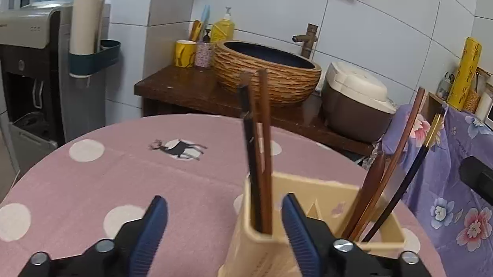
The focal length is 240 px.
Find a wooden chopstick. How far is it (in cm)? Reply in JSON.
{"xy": [367, 216], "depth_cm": 19.0}
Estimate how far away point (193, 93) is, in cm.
73.1
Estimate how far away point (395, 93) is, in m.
0.98
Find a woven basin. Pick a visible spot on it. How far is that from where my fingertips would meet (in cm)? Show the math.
Where the fingertips would meet: at (224, 199), depth ≈ 13.1 cm
Woven basin: at (293, 76), depth ≈ 67.0 cm
Ahead = object depth - fingertip depth = 67.0 - 13.1 = 53.9 cm
Right of the fingertips ≈ 20.0 cm
Down from the fingertips ≈ -21.0 cm
Straight-line distance = √(ahead² + right² + down²) = √(53.9² + 20.0² + (-21.0)²) = 61.2 cm
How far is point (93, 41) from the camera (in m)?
0.55
